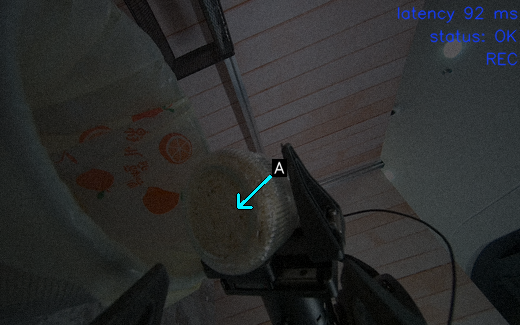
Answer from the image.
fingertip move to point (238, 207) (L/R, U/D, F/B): Left 0.009 m, up 0.025 m, forward 0.016 m
